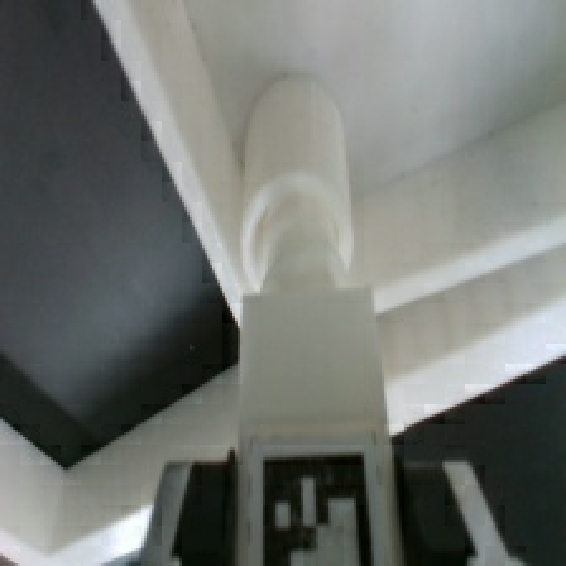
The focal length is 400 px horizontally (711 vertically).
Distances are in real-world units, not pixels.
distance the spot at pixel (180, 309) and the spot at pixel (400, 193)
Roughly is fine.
About 4in.

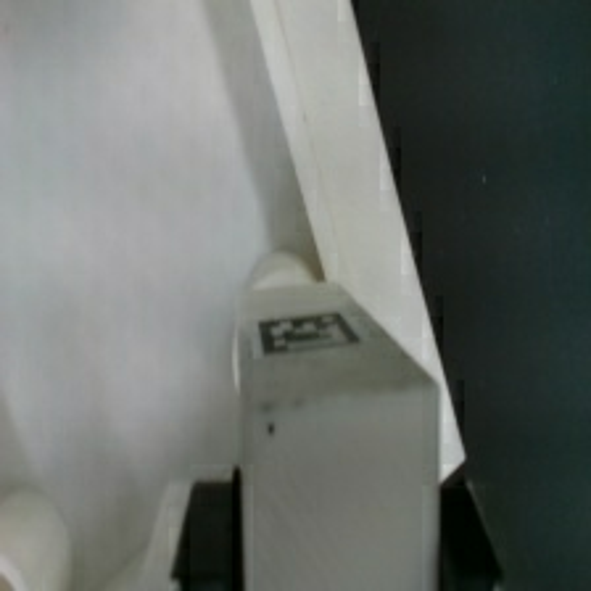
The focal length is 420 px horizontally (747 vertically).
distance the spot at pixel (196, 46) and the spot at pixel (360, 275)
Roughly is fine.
About 3in.

